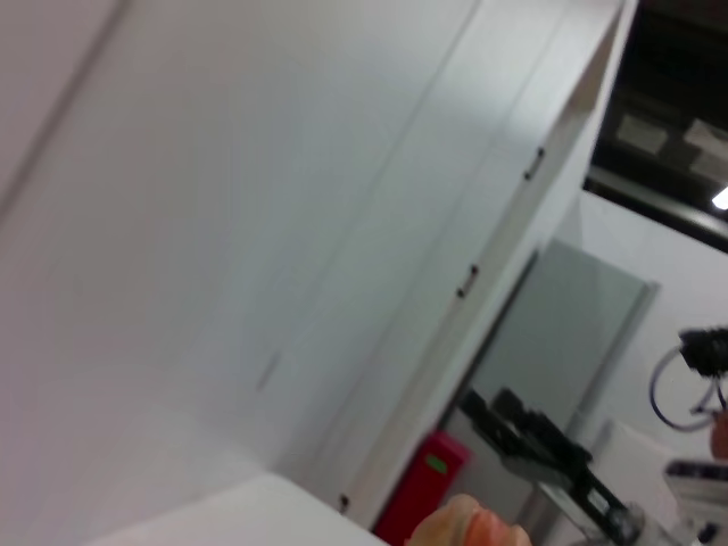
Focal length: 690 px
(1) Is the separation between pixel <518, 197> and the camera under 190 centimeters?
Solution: Yes.
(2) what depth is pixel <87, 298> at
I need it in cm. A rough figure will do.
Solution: 38
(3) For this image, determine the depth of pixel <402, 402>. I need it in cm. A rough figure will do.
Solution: 130
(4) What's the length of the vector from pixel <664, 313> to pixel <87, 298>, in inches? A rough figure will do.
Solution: 110
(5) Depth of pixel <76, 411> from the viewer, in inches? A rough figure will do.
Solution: 16
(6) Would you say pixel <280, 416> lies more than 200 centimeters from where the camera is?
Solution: No.
